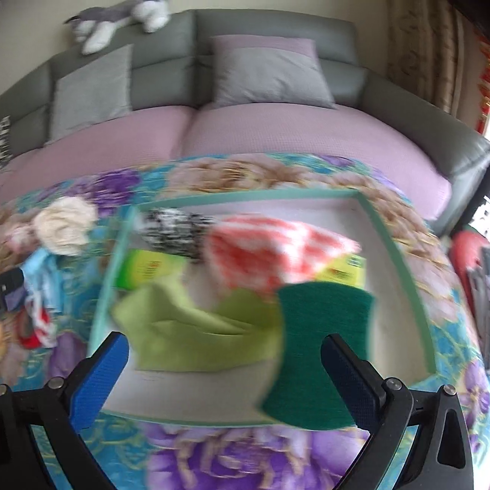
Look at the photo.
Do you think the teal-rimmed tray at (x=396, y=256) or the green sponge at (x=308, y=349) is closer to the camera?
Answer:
the green sponge
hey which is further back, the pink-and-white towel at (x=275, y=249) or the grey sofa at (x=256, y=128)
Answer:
the grey sofa
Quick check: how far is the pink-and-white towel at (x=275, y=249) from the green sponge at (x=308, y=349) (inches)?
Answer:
3.2 in
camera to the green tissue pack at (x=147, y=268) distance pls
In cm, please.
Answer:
21.4 cm
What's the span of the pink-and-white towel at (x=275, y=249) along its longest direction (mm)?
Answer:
115 mm
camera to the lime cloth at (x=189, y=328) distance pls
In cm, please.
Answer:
17.3 cm
